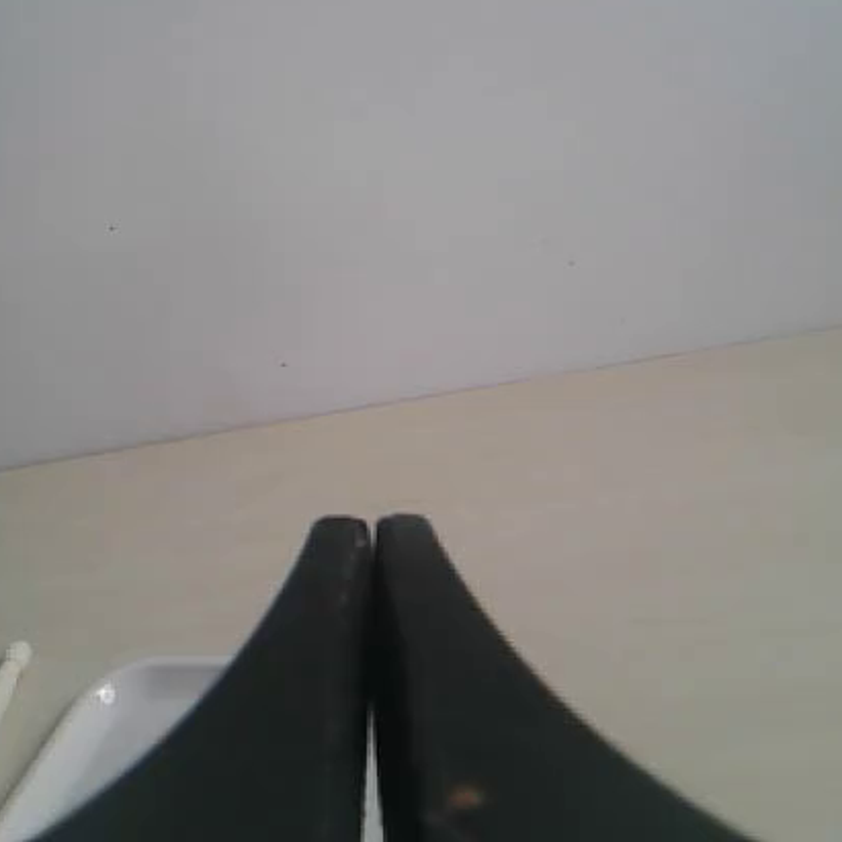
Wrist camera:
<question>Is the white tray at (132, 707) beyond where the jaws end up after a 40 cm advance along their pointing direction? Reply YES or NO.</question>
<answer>NO</answer>
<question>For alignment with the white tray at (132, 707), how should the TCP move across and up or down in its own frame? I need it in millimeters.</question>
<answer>left: 102 mm, then down: 252 mm</answer>
